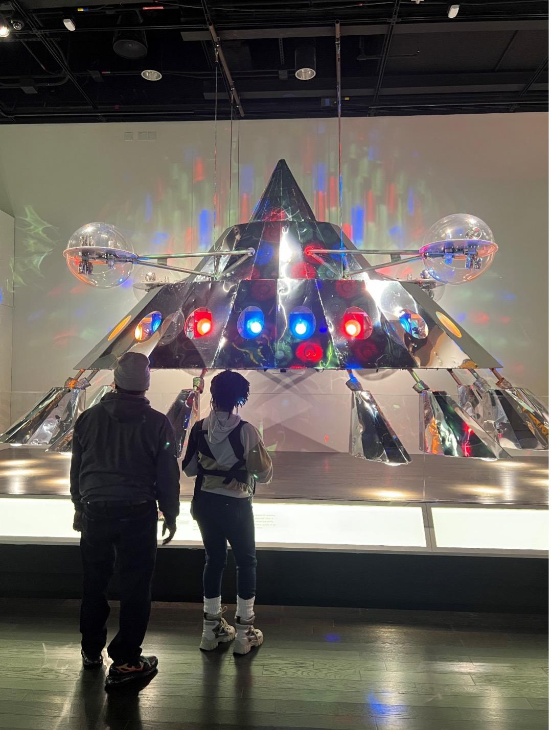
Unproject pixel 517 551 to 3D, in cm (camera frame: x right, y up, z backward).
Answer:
(134, -104, -320)

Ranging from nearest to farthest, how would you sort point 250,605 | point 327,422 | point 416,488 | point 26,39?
point 250,605, point 416,488, point 26,39, point 327,422

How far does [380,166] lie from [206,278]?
5674 millimetres

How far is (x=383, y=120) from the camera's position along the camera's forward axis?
26.6ft

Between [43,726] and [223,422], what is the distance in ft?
4.53

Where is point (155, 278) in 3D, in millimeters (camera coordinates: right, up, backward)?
(-1203, 866, -5758)

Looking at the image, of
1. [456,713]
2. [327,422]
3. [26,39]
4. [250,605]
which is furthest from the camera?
[327,422]

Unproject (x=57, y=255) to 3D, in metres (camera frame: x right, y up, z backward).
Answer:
(-3.19, 1.61, -8.44)

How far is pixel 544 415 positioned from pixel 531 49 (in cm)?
584

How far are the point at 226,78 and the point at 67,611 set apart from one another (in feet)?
21.4

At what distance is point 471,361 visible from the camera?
2.83 m

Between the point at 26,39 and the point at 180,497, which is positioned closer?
the point at 180,497

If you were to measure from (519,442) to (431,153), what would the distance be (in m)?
6.28

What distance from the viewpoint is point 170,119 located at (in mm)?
8320

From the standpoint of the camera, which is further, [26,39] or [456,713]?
[26,39]

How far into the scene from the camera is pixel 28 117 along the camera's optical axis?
828 centimetres

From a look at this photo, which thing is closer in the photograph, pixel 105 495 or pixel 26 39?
pixel 105 495

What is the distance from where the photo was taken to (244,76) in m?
7.34

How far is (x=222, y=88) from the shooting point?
7.56 m

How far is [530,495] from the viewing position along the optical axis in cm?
355

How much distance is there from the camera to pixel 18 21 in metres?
5.80

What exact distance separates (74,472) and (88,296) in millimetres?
6162

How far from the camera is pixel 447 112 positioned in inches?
320
